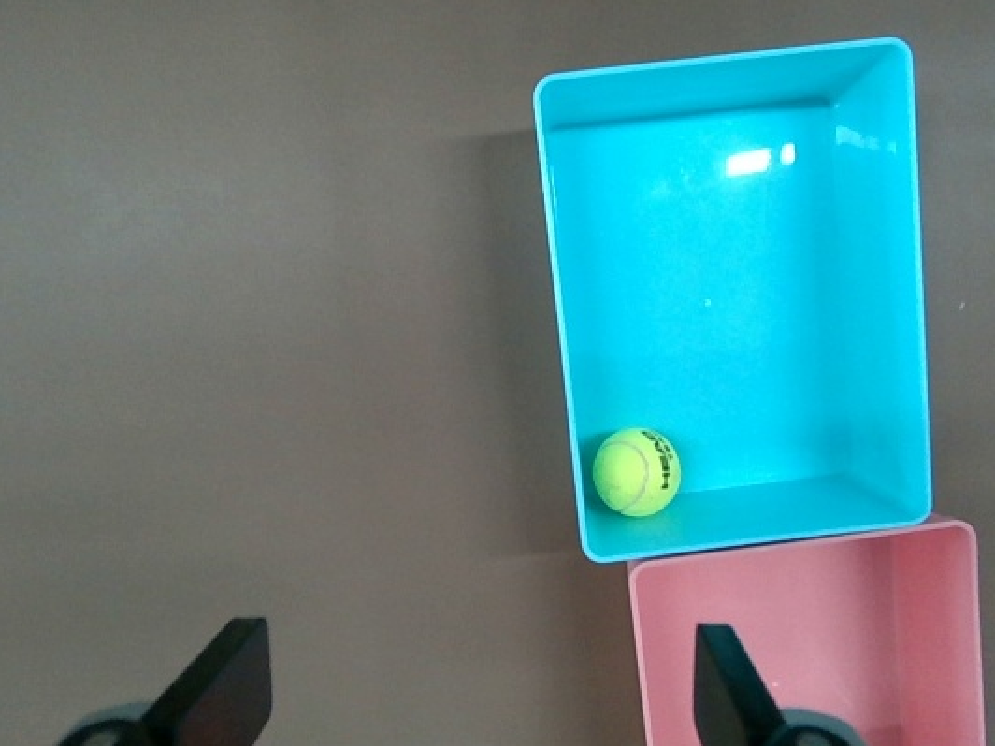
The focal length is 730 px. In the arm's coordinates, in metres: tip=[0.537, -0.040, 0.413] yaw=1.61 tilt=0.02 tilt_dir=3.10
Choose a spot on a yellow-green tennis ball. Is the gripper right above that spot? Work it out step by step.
Yellow-green tennis ball: at (636, 466)
Going straight down, the gripper lands at: (516, 403)
Error right in the picture ≈ 0.086 m
Error up in the picture ≈ -0.040 m
Picture right, in the arm's axes = (cos(yaw), sin(yaw)) = (cos(1.61), sin(1.61)) = (-0.039, 0.999)
Picture up, in the arm's axes = (-sin(yaw), cos(yaw)) = (-0.999, -0.039)
Move = error right × picture right + error up × picture up = 0.086 × (-0.039, 0.999) + (-0.040) × (-0.999, -0.039) = (0.037, 0.087) m
New position = tip + move = (0.537, -0.040) + (0.037, 0.087) = (0.574, 0.047) m
Length of the move = √(0.037² + 0.087²) = 0.095 m
Lined up (within 0.02 m)? 0.095 ≥ 0.02, so no
